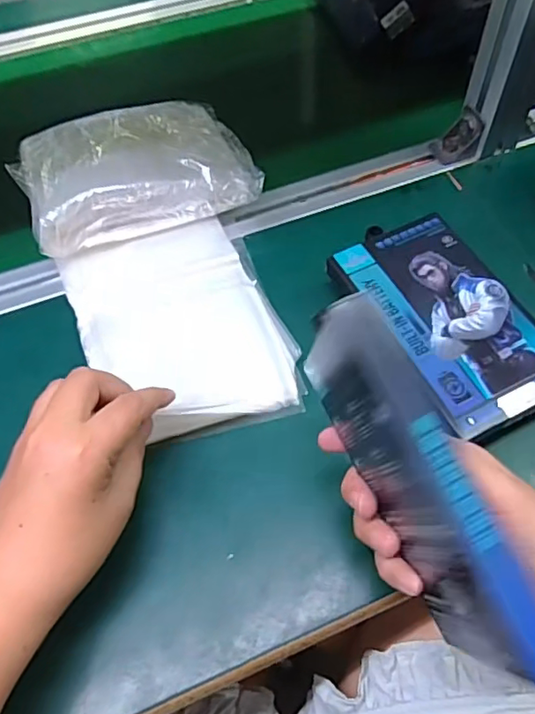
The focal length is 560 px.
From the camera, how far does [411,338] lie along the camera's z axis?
0.364m

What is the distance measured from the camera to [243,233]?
1.513 ft

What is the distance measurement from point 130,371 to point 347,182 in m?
0.266

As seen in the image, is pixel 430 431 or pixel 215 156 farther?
pixel 215 156

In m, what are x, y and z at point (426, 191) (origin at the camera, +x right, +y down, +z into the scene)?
(0.140, -0.145, 0.494)

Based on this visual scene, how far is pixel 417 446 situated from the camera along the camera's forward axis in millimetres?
212

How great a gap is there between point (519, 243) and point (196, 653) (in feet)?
1.275

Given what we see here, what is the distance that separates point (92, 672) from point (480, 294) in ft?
1.099

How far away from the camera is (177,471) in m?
0.358

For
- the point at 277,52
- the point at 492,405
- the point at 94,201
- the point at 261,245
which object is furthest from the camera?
the point at 277,52

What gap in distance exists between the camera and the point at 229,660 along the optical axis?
294mm

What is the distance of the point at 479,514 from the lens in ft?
0.670

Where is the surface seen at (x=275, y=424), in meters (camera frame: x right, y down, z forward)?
(0.005, 0.045, 0.369)

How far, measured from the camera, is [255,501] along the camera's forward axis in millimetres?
342

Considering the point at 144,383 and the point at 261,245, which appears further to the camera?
the point at 261,245

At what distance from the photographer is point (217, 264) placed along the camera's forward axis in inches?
17.09

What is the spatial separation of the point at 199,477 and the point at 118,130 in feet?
0.965

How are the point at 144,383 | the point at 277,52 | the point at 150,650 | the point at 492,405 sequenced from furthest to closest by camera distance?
the point at 277,52, the point at 144,383, the point at 492,405, the point at 150,650

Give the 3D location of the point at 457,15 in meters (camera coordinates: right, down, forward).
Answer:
(0.195, -0.348, 0.586)

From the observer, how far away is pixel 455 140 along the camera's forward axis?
19.83 inches

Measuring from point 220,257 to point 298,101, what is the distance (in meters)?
0.506

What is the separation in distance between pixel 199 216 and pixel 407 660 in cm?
37.9
